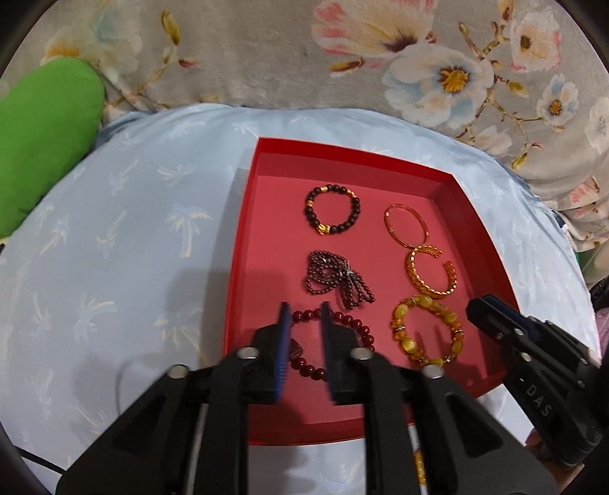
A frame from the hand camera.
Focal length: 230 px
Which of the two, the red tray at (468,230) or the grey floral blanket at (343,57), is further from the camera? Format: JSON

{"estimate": "grey floral blanket"}

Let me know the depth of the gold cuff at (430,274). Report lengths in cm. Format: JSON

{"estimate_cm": 20.9}

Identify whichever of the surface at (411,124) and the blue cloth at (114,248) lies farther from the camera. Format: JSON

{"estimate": "surface at (411,124)"}

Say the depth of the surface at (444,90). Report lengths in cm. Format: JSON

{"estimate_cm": 30.0}

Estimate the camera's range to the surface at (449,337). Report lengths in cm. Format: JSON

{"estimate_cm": 17.1}

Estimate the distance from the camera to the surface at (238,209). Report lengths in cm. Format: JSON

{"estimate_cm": 21.2}

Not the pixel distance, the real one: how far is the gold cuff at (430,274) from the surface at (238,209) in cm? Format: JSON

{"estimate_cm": 19.9}

